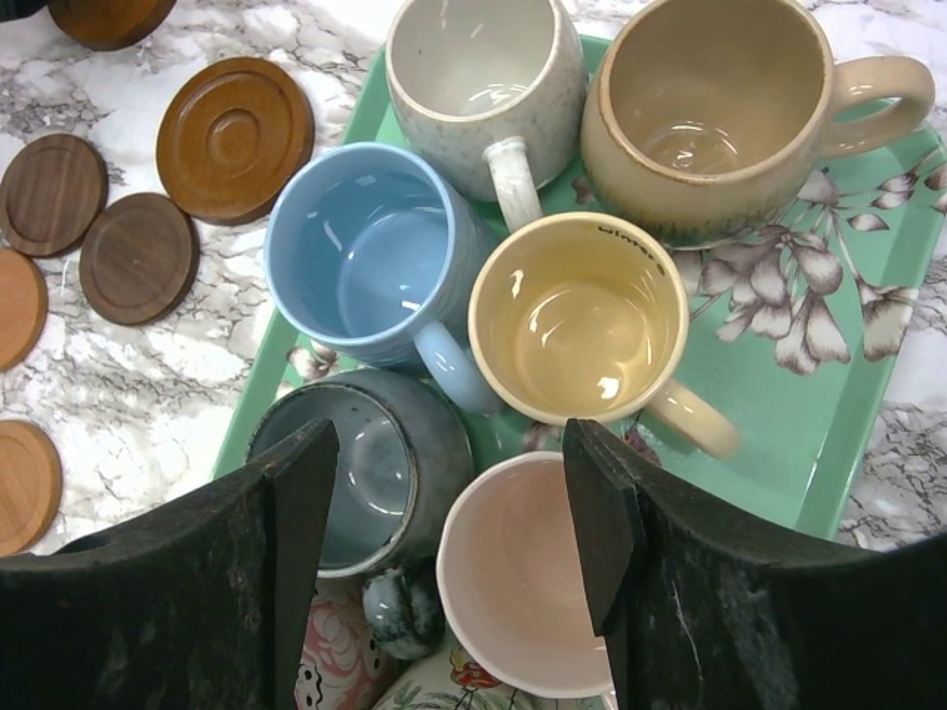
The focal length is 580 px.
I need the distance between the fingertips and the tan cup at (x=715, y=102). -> 229 millimeters
